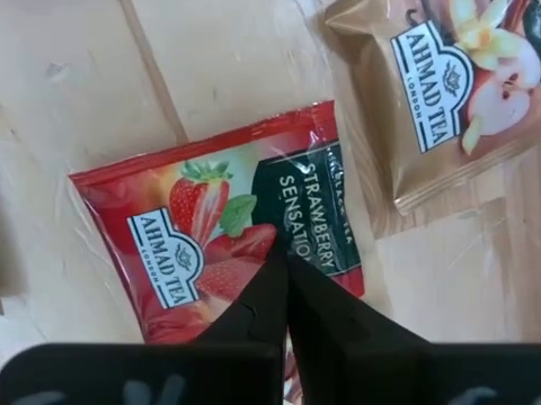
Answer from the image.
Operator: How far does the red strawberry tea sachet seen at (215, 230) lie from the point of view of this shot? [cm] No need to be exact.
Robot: 11 centimetres
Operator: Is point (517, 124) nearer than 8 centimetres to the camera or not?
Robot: nope
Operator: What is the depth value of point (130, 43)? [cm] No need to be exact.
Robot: 9 centimetres
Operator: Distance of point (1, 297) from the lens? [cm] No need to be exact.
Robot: 11 centimetres
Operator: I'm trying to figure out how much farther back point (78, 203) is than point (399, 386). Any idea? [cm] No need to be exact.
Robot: 6 centimetres
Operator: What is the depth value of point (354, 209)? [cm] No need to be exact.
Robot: 11 centimetres
